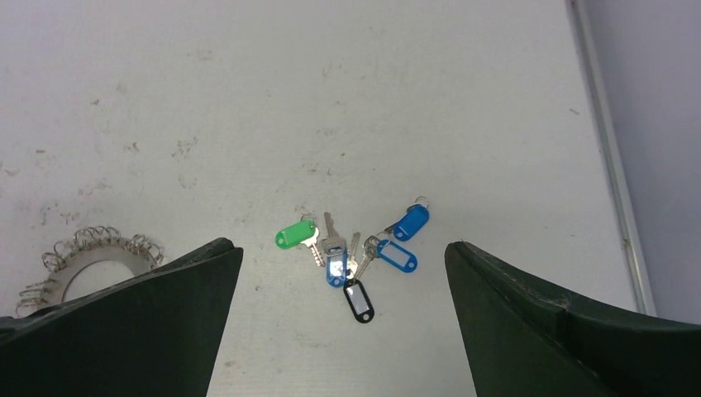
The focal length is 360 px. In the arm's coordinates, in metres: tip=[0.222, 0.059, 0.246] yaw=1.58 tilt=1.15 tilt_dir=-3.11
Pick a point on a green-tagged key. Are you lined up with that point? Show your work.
Green-tagged key: at (295, 233)
Going straight down, the gripper lands at: (354, 279)
Offset right in the image ≈ -0.068 m
Offset up in the image ≈ 0.051 m
Image right, in the arm's axes = (cos(yaw), sin(yaw)) = (cos(1.58), sin(1.58)) = (-0.009, 1.000)
Image up, in the arm's axes = (-sin(yaw), cos(yaw)) = (-1.000, -0.009)
Move = offset right × image right + offset up × image up = -0.068 × (-0.009, 1.000) + 0.051 × (-1.000, -0.009) = (-0.050, -0.068) m
Target = tip + move = (0.222, 0.059) + (-0.050, -0.068) = (0.172, -0.009) m
Length of the move = √((-0.050)² + (-0.068)²) = 0.084 m
Lined up (within 0.02 m)? 0.084 ≥ 0.02, so no
